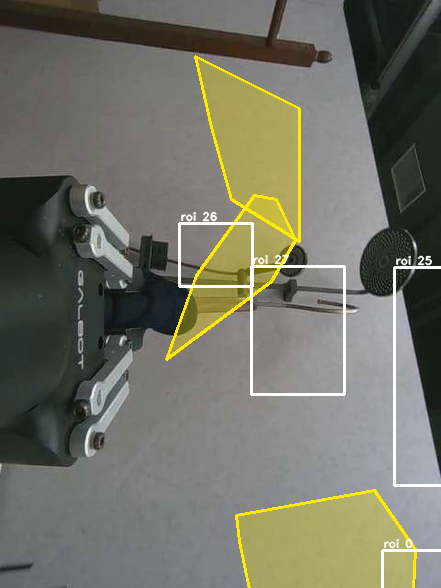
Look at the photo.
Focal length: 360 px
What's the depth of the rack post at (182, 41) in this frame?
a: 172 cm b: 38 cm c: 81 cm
c
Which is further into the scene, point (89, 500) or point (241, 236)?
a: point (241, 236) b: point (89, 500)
a
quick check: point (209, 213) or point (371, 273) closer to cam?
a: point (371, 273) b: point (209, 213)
a
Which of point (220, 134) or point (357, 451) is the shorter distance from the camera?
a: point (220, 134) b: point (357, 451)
b
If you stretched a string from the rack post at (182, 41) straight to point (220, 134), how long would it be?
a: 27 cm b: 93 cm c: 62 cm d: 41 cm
b
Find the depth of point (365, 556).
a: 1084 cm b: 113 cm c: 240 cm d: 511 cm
b
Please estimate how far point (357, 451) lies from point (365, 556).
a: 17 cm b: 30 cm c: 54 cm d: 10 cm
b
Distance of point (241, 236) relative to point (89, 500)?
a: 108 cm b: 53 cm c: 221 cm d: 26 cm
a
